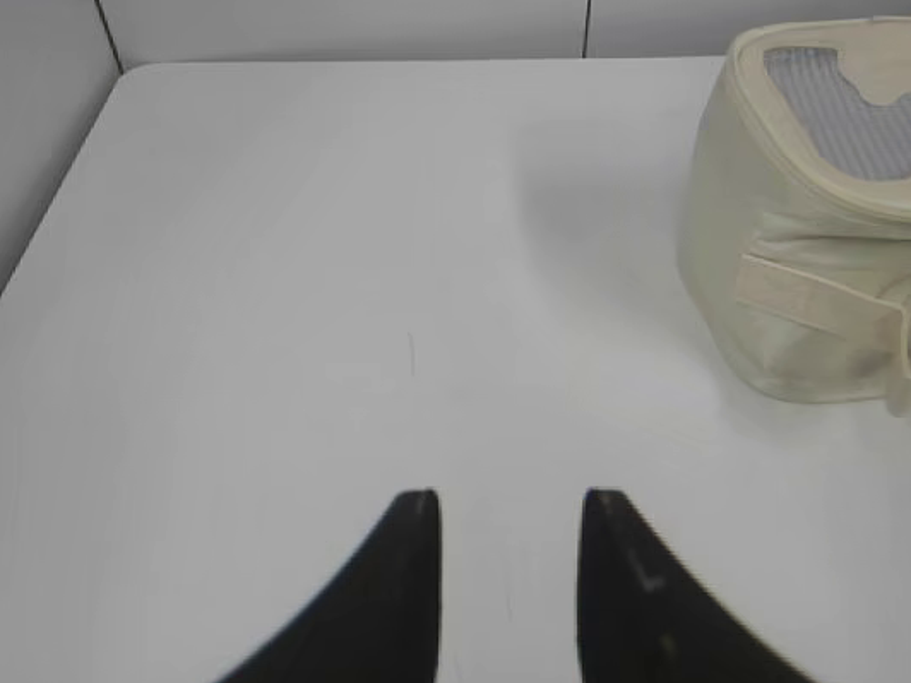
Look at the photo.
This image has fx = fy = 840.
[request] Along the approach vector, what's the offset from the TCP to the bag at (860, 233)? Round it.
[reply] approx. 26cm
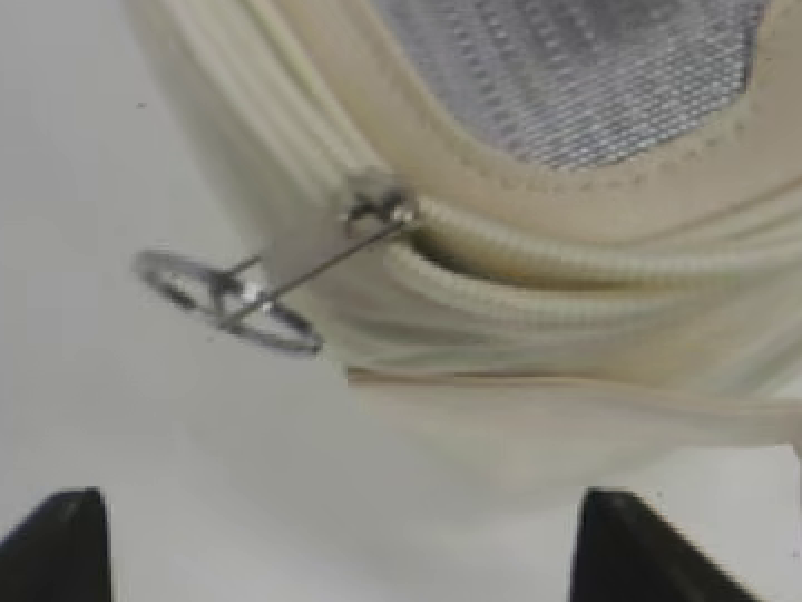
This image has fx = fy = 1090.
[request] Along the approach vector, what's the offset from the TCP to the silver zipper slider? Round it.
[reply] approx. 4cm
